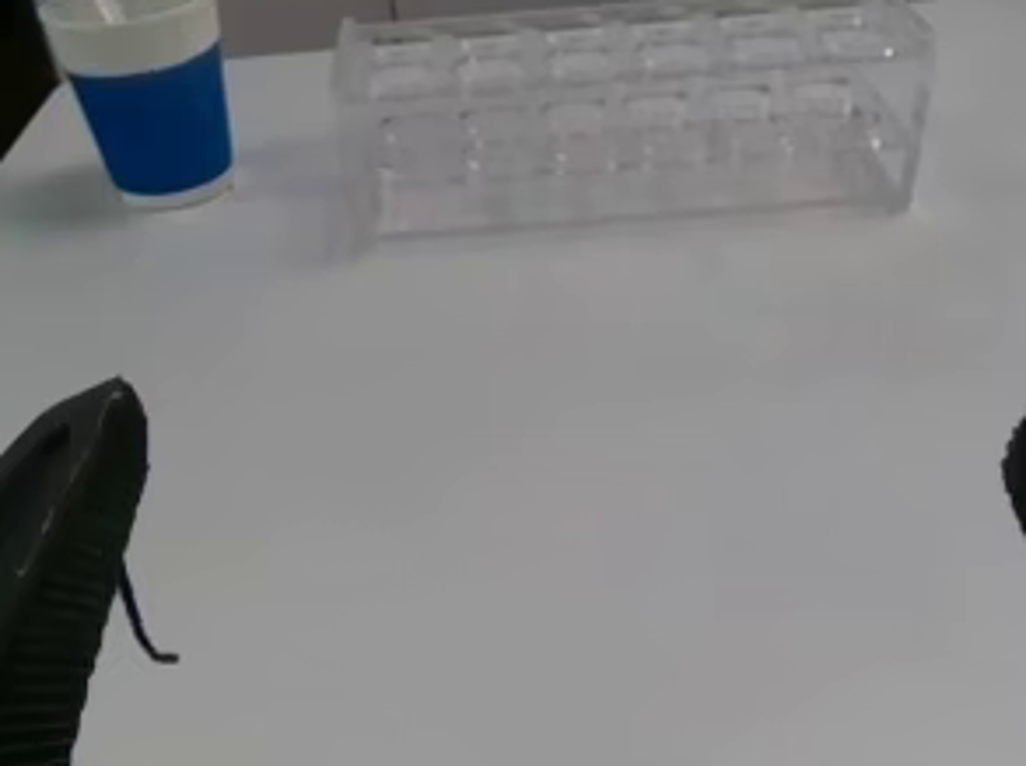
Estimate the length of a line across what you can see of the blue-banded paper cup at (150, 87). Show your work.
Actual span ≈ 6.5 cm
Endpoints: (77, 96), (223, 80)
Apparent span = √((223 - 77)² + (96 - 80)²) = 147 px
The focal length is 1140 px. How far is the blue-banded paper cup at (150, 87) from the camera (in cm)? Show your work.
Distance from the camera = focal length × actual span / apparent span = 1140 × 6.5 / 147 = 50.4 cm
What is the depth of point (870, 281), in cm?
44.0
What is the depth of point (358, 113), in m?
0.467
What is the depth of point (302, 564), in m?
0.349
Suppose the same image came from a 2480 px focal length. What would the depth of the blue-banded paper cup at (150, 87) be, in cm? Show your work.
Distance from the camera = focal length × actual span / apparent span = 2480 × 6.5 / 147 = 109.7 cm
